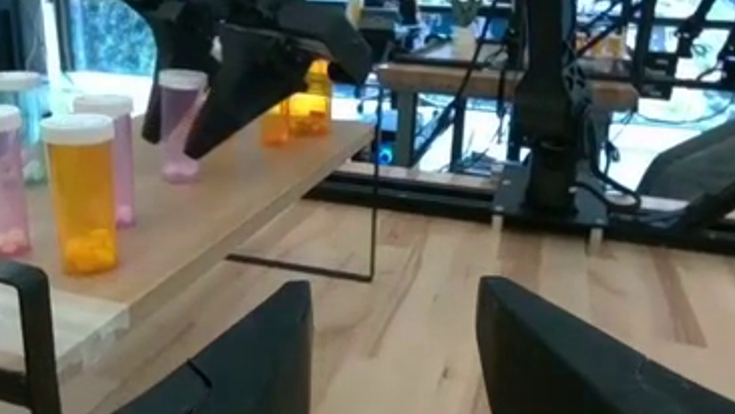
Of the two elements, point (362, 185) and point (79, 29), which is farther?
point (79, 29)

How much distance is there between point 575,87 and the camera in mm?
687

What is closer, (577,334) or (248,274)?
(577,334)

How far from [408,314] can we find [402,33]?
3.360 metres

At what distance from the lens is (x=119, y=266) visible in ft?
0.866

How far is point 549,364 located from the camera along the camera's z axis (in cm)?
8.0

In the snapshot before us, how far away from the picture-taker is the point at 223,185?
370 mm

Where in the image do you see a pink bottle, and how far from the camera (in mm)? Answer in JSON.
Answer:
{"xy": [179, 129], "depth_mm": 371}

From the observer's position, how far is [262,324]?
86mm

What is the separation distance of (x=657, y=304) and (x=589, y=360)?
56.5 centimetres

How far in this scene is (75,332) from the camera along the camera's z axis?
214mm

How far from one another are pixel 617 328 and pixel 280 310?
19.98 inches

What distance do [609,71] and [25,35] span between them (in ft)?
11.065

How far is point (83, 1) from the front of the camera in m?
4.502

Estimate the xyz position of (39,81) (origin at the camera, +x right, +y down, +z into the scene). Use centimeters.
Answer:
(-18.1, -6.9, 34.6)

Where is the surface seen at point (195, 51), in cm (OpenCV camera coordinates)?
(-10.6, -9.6, 39.3)

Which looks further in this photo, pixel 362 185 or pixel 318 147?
pixel 362 185

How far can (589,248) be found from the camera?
0.705m
